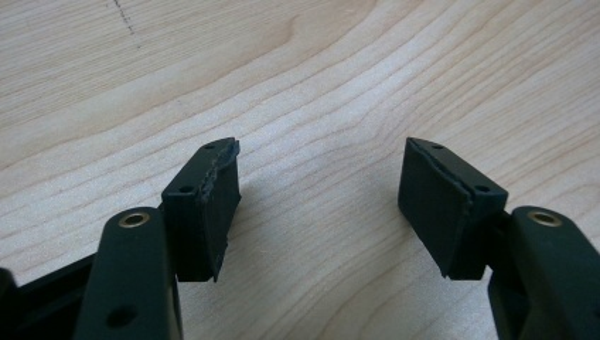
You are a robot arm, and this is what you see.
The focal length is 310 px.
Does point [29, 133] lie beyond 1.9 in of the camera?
yes
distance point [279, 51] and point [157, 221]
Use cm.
Estimated: 9.8 cm.
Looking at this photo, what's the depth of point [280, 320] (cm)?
Its depth is about 8.9 cm.
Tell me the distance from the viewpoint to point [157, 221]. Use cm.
The camera is 6.6 cm from point [157, 221].
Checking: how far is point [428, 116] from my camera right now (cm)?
Somewhere near 12.2 cm.
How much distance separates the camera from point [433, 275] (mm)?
Estimated at 95 mm.
